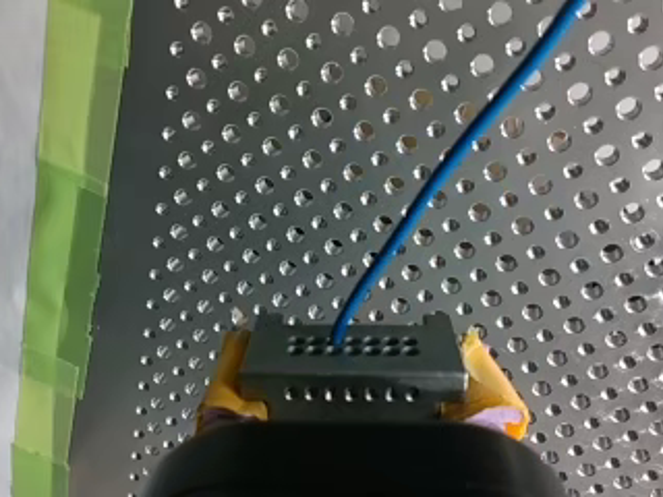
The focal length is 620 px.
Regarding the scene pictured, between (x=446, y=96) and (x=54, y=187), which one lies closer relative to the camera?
(x=446, y=96)

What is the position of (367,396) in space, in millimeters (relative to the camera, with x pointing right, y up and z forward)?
(7, -27, 114)

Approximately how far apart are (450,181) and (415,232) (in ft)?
0.10

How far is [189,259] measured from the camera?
0.33 metres

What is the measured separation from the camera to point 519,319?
0.985 ft

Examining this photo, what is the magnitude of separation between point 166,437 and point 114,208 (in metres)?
0.15

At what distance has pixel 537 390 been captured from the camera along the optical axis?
0.32 metres

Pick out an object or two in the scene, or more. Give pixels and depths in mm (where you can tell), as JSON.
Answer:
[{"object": "dark grey connector", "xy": [353, 355], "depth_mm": 119}, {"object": "blue cable", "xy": [442, 177]}]

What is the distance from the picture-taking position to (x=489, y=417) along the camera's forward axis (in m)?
0.12

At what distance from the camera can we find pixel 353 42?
0.865ft

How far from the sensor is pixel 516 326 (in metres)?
0.30

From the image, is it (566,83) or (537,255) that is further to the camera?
(537,255)

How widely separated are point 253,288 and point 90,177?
0.10 meters

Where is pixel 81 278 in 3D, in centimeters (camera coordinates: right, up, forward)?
(-14.0, -1.7, 35.3)

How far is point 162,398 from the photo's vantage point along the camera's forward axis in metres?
0.38

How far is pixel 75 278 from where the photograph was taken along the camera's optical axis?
35.4 centimetres

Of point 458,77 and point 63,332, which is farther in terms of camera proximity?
point 63,332

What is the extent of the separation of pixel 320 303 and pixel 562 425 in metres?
0.14
